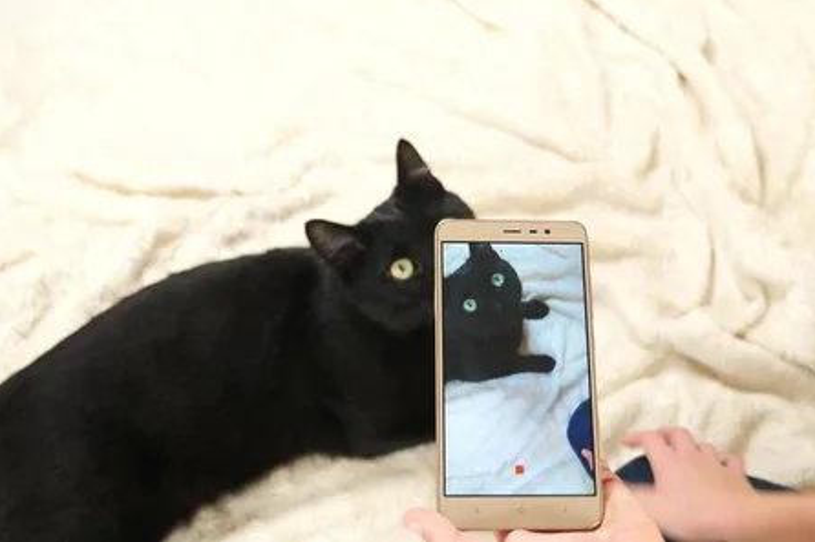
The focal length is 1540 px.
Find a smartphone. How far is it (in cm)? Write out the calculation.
Pixel: (516, 376)
Edges: (505, 223), (523, 526)
Size in the image = √((523 − 505)² + (526 − 223)²) = 304 px
True size ≈ 14.9 cm
Depth = focal length × true size / size in the image = 1540 × 14.9 / 304 = 75.5 cm
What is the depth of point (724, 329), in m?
0.860
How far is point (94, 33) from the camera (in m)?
1.019
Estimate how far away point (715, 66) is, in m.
0.994
